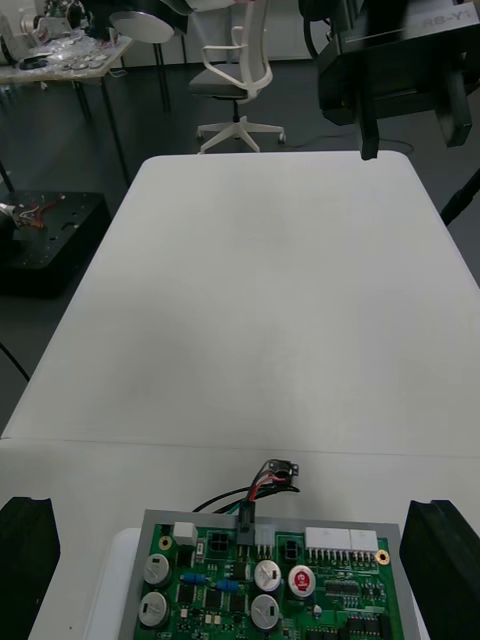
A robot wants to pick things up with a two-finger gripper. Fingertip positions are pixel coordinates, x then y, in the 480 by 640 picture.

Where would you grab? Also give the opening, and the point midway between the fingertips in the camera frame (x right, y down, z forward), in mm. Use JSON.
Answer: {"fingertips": [[165, 510], [209, 566]], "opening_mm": 52, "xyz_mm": [-35, 158, 286]}

